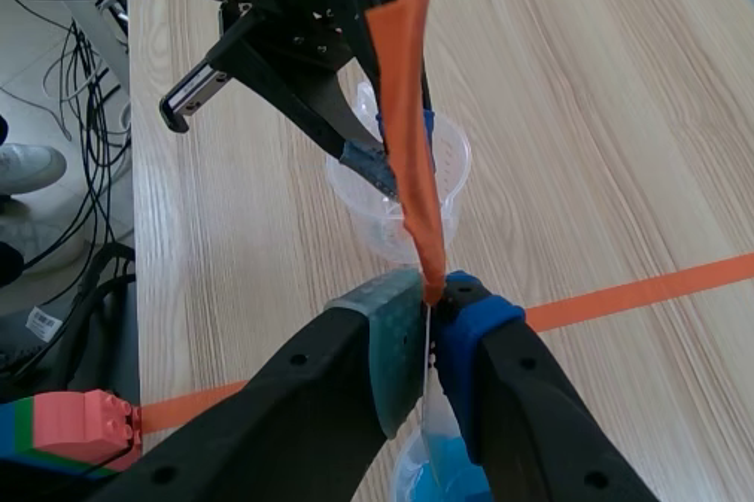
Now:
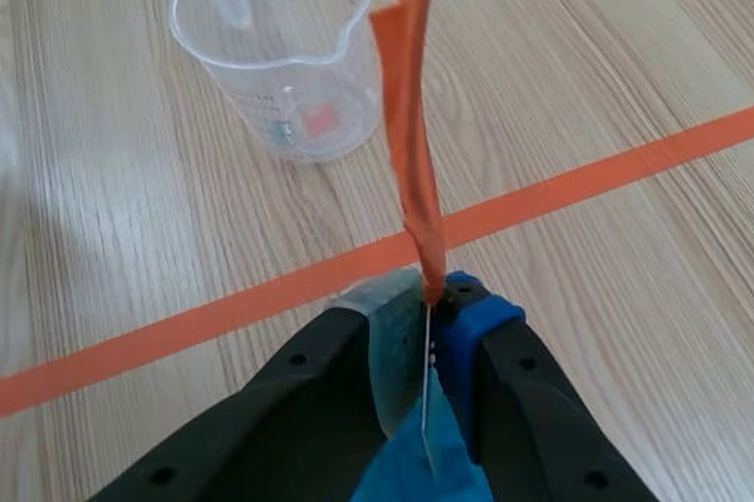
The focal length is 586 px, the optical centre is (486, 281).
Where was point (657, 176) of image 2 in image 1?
[653, 306]
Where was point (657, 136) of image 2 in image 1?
[657, 273]
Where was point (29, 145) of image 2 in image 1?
[187, 216]
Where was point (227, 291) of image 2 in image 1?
hidden
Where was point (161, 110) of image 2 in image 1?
[288, 201]
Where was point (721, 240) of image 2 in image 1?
[692, 361]
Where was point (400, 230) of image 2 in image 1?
hidden
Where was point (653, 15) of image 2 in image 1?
[667, 171]
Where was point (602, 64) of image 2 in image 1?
[624, 208]
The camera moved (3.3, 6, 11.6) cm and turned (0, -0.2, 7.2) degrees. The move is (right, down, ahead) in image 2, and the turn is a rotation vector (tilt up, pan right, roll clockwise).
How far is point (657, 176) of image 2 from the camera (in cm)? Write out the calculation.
Same point in image 1: (653, 306)
Lens distortion: small
Without the rotation = (653, 306) rotated by (0, 0.2, -7.2) degrees = (657, 285)
Disparity in y = 285 − 176 = 109 px
Pixels from centre = 285 − 281 = 4 px
Depth = (focal length × move down − pixels from centre × move ahead) ÷ disparity = (586 × 6 − 4 × 11.6) ÷ 109 = (3516 − 46.4) ÷ 109 = 3469.6 ÷ 109 = 31.8 cm
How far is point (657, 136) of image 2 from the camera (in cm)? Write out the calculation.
Same point in image 1: (657, 273)
Lens distortion: small
Without the rotation = (657, 273) rotated by (0, 0.2, -7.2) degrees = (657, 251)
Disparity in y = 251 − 136 = 115 px
Pixels from centre = 251 − 281 = -30 px
Depth = (focal length × move down − pixels from centre × move ahead) ÷ disparity = (586 × 6 − (-30) × 11.6) ÷ 115 = (3516 − (-348)) ÷ 115 = 3864 ÷ 115 = 33.6 cm
